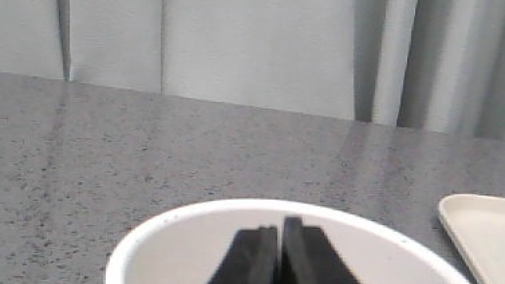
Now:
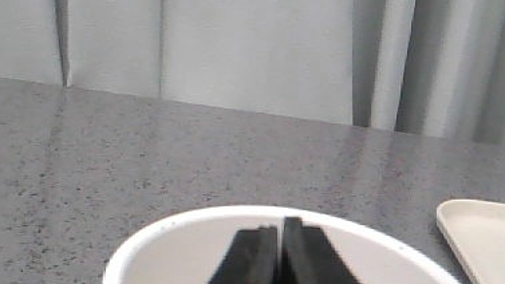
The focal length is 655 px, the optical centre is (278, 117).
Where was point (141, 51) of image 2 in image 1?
[143, 46]
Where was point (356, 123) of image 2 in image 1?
[358, 119]
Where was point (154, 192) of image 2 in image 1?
[156, 186]
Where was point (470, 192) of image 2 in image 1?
[473, 187]
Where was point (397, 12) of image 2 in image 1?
[399, 7]
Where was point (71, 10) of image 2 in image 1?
[73, 4]
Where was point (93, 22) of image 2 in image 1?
[94, 16]
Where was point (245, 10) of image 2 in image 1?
[247, 5]
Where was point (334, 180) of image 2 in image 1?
[335, 175]
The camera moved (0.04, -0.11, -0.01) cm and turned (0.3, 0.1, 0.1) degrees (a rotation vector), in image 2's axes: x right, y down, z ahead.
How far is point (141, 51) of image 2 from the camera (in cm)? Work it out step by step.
In image 1: (143, 46)
Lens distortion: small
With the camera's turn undone = (143, 46) rotated by (-0.3, -0.1, -0.1) degrees = (142, 50)
Disparity in x = 142 - 141 = 1 px, too small to triangulate
Depth ≈ 61.9 cm
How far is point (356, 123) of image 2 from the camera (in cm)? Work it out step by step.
In image 1: (358, 119)
Lens distortion: small
With the camera's turn undone = (358, 119) rotated by (-0.3, -0.1, -0.1) degrees = (357, 122)
Disparity in x = 357 - 356 = 1 px, too small to triangulate
Depth ≈ 66.6 cm
